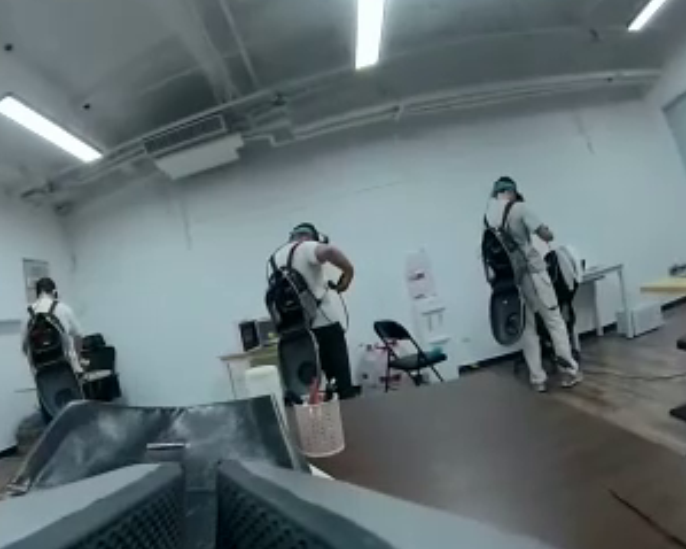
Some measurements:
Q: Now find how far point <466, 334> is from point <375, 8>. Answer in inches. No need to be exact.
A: 119 inches.
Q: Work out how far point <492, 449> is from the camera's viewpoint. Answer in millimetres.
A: 572 millimetres.
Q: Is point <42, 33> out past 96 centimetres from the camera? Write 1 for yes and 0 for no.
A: 1
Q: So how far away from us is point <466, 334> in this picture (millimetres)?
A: 3757 millimetres.
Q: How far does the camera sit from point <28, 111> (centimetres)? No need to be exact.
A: 171 centimetres.
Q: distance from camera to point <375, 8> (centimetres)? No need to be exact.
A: 217 centimetres.
